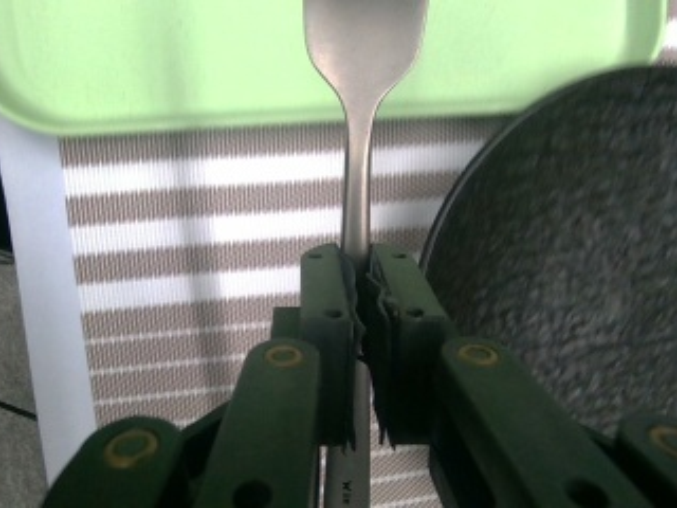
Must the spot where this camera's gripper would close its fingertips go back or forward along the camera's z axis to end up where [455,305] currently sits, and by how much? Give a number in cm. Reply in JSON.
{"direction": "forward", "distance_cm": 7.5}

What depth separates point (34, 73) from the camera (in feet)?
0.526

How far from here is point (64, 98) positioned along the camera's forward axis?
0.163m

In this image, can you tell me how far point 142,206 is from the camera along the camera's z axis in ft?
0.573

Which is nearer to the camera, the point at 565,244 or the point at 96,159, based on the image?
the point at 96,159

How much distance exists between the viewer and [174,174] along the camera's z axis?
0.175 metres

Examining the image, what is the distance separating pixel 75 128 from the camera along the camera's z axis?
0.519 feet

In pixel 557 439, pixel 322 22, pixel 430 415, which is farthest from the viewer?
pixel 322 22

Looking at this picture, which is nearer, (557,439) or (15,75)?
(557,439)

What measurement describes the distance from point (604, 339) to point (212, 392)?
0.566 feet

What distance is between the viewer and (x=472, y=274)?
0.188 meters

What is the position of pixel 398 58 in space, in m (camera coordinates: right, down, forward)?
(0.013, -0.041, 0.098)

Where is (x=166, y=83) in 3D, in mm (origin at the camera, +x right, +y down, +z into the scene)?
(-65, -64, 170)

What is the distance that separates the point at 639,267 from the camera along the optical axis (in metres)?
0.208

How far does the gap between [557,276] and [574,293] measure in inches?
0.46

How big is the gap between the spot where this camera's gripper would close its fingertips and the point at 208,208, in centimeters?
9.0

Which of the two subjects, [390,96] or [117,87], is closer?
[117,87]

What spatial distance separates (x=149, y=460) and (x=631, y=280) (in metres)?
0.218

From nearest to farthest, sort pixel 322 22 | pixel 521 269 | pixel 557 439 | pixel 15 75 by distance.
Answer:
pixel 557 439 → pixel 322 22 → pixel 15 75 → pixel 521 269

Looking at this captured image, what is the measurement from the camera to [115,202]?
17.3 centimetres

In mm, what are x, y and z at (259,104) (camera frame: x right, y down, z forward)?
(-31, -58, 177)

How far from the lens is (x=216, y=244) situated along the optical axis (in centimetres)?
18.2

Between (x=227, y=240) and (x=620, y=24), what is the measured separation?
0.190 m

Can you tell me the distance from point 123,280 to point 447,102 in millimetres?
149

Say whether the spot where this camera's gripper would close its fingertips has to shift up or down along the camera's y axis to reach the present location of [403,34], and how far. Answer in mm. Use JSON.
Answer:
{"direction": "up", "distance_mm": 52}

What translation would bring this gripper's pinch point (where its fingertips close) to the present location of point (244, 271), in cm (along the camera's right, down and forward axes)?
(-4.1, 0.1, 7.3)

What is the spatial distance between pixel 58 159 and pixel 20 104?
0.87 inches
